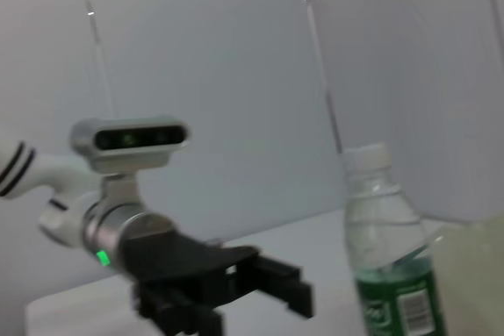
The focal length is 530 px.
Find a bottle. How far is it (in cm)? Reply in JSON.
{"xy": [390, 257], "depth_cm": 37.8}
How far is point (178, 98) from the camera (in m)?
0.906
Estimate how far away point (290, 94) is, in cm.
98.1
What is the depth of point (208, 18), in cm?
92.5
